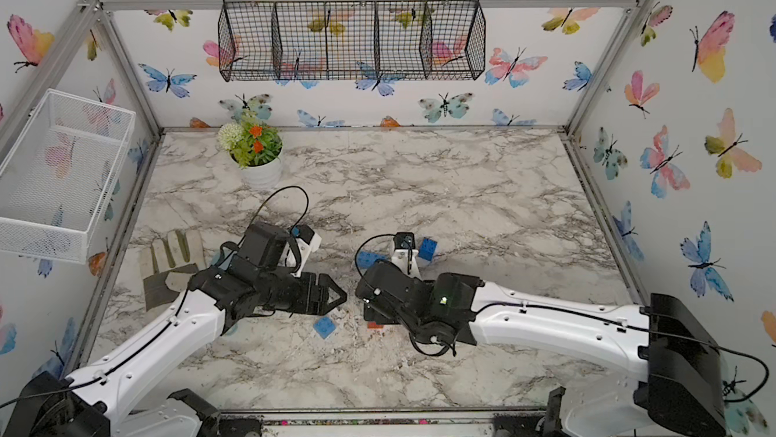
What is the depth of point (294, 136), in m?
1.236
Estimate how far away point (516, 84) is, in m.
1.160
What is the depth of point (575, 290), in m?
0.940
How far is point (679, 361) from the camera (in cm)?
41.4
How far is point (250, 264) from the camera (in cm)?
63.9
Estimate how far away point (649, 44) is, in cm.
96.7
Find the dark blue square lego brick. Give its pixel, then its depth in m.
(429, 247), 0.958 m
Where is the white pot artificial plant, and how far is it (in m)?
(257, 151), 0.992 m
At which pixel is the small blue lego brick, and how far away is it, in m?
(325, 325), 0.871 m
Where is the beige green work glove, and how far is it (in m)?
(174, 260), 0.968 m
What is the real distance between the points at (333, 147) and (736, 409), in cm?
95.3
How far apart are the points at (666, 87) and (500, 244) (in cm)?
48.2
